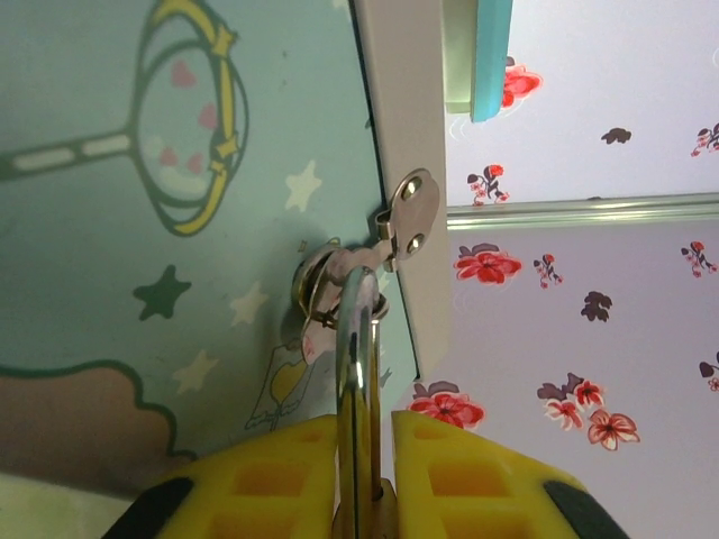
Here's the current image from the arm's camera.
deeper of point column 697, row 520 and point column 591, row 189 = point column 591, row 189
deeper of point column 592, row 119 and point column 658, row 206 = point column 658, row 206
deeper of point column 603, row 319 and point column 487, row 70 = point column 603, row 319
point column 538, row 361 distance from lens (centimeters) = 71.7
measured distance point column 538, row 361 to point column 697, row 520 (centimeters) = 27.5
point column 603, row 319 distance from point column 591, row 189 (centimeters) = 23.3
